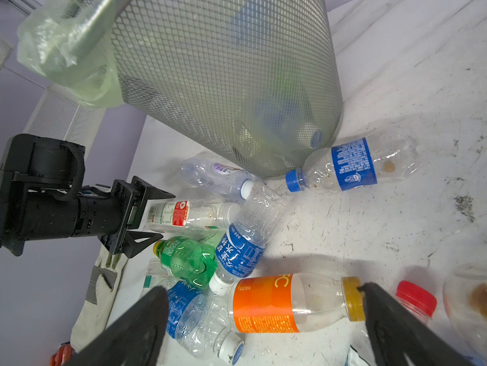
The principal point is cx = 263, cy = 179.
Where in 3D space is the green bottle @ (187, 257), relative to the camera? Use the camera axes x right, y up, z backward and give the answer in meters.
(-0.120, -0.120, -0.330)
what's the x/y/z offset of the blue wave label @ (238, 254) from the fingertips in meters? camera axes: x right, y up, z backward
(-0.031, -0.048, -0.185)
